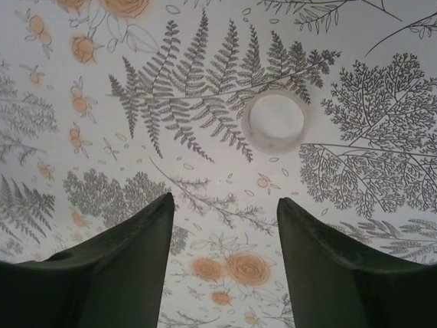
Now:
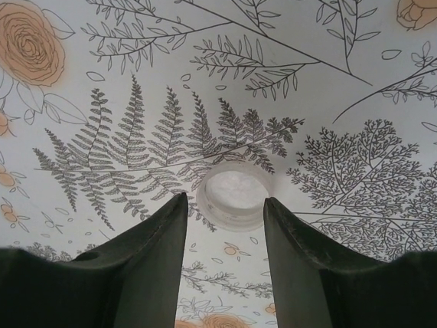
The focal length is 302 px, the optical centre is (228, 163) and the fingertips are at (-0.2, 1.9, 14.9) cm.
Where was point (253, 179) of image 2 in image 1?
[291, 108]
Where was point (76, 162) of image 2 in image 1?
[142, 89]
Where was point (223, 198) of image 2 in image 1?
[264, 126]
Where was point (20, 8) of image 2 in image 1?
out of view
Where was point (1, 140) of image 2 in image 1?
[84, 67]
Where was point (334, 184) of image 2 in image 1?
[361, 116]
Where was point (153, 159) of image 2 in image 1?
[208, 87]
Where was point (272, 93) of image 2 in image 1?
[316, 27]
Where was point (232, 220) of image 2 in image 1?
[269, 147]
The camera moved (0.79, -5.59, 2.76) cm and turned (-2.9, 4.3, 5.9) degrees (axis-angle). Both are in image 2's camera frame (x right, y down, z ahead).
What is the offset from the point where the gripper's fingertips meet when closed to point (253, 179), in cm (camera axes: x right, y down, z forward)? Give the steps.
Match in image 1: (291, 108)
Lens distortion: small
With the camera's turn undone = (291, 108) rotated by (2.9, -4.3, -5.9) degrees = (262, 88)
Disparity in y = 88 − 179 = -91 px
Pixels from centre = 88 − 163 = -75 px
Depth = (focal length × move down − pixels from centre × move ahead) / disparity = (302 × (-5.59) − (-75) × 2.76) / (-91) = (-1688.18 − (-207)) / (-91) = -1481.18 / (-91) = 16.3 cm
Right of the camera = (x − centre x) × depth / focal length = (253 − 228) × 16.3 / 302 = 1.3 cm
Down from the camera = (y − centre y) × depth / focal length = (179 − 163) × 16.3 / 302 = 0.9 cm
From the fingertips = (right, down, depth) − fingertips = (1.3, 0.9, 16.3) − (-0.2, 1.9, 14.9) = (1.5, -1.0, 1.4) cm
Between the fingers? no
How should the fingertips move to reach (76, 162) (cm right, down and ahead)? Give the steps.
Match in image 1: (142, 89)
Lens distortion: small
With the camera's turn undone = (142, 89) rotated by (2.9, -4.3, -5.9) degrees = (107, 81)
Disparity in y = 81 − 162 = -81 px
Pixels from centre = 81 − 163 = -82 px
Depth = (focal length × move down − pixels from centre × move ahead) / disparity = (302 × (-5.59) − (-82) × 2.76) / (-81) = (-1688.18 − (-226.32)) / (-81) = -1461.86 / (-81) = 18.0 cm
Right of the camera = (x − centre x) × depth / focal length = (76 − 228) × 18.0 / 302 = -9.1 cm
Down from the camera = (y − centre y) × depth / focal length = (162 − 163) × 18.0 / 302 = -0.1 cm
From the fingertips = (right, down, depth) − fingertips = (-9.1, -0.1, 18.0) − (-0.2, 1.9, 14.9) = (-8.9, -2.0, 3.1) cm
Between the fingers? no
